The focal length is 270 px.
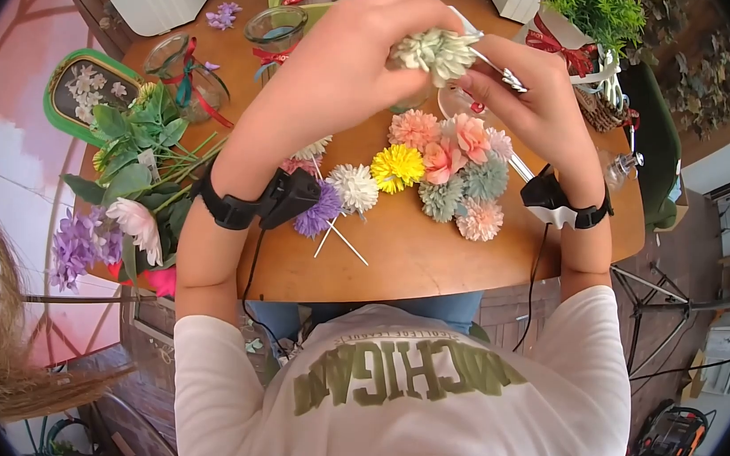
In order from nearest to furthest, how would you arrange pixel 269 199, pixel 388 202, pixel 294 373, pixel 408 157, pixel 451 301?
pixel 269 199, pixel 294 373, pixel 408 157, pixel 388 202, pixel 451 301

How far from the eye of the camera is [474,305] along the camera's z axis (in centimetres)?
57.4

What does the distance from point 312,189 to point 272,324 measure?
451mm

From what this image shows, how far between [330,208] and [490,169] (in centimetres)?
19.6

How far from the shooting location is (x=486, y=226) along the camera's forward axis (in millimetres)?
307

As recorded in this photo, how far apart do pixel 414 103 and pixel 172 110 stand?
1.272 ft

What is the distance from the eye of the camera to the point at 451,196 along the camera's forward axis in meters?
0.302

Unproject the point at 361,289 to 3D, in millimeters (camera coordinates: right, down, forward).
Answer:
(-4, 77, 333)

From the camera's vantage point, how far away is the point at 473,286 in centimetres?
34.1

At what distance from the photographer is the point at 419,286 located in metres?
0.334

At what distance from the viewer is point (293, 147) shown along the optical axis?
15.5 centimetres

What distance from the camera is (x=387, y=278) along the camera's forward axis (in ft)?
1.098

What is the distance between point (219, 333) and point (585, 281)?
17.56 inches

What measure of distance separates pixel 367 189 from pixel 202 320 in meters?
0.226

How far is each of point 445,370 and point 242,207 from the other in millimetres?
226

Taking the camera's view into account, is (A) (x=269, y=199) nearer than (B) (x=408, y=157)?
Yes

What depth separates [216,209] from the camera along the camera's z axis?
18.0 cm

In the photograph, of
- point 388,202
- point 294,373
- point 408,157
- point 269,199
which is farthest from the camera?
point 388,202

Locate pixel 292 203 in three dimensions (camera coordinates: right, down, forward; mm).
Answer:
(-59, -20, 215)

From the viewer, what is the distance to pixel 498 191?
0.310 metres

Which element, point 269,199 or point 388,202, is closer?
point 269,199

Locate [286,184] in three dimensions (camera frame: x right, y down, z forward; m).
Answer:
(-0.064, -0.036, 0.214)

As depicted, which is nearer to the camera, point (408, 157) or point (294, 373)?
point (294, 373)
